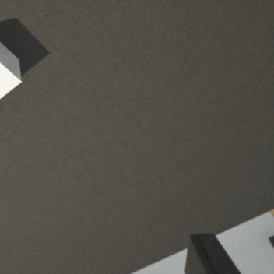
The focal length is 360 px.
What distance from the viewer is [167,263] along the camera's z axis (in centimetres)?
220.8

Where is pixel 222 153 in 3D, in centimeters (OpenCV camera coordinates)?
(13.3, 2.5, 58.1)

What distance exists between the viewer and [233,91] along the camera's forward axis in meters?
0.495

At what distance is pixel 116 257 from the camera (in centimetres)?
71.3

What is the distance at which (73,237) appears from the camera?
2.045ft

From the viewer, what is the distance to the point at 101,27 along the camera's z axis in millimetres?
372

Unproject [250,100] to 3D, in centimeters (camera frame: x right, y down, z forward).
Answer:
(15.6, -5.1, 51.7)

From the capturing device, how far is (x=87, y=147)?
1.587 feet

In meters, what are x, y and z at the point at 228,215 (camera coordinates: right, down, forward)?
(0.176, 0.152, 0.722)

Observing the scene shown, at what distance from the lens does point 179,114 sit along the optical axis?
49.4 centimetres

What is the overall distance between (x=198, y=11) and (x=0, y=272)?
553mm

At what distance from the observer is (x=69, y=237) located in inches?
24.40

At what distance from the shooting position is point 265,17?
430 mm
